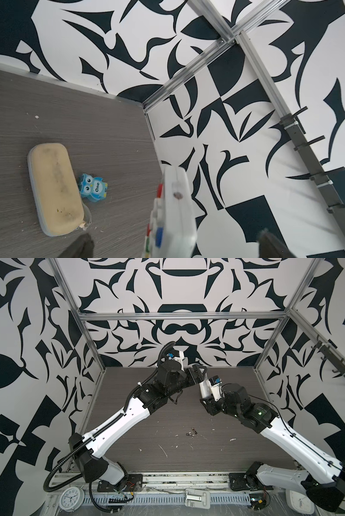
Question: What depth does the camera see the beige oblong case seen at (55, 189) at?
Answer: roughly 39.9 cm

Question: Judging from the image, how far is the spot at (289, 193) from the beige oblong case seen at (55, 189)?
Answer: roughly 58.4 cm

Question: is the spot at (289, 193) nearer to camera compared to the spot at (53, 219)
Answer: nope

